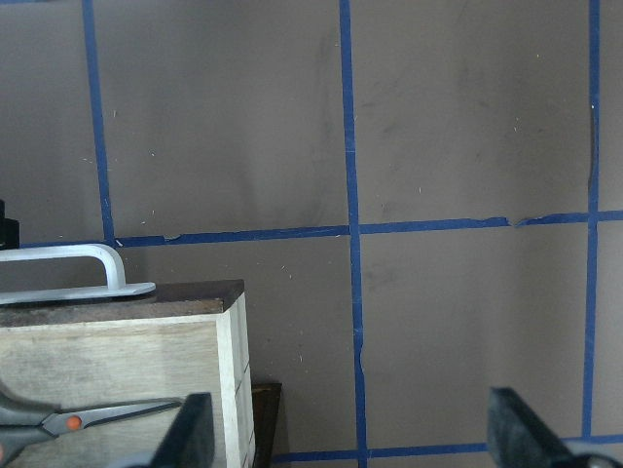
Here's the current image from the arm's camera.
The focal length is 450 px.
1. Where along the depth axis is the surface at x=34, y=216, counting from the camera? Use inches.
It's 17.3 in away.
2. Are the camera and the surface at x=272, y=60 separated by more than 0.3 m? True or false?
True
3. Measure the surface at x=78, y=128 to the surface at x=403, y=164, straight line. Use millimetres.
Approximately 312 mm.
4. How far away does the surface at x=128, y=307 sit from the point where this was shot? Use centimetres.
Estimated at 26.5 cm.
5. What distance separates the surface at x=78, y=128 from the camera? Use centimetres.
Depth: 42.8 cm.
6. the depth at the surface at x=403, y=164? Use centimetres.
It's roughly 43.4 cm from the lens.
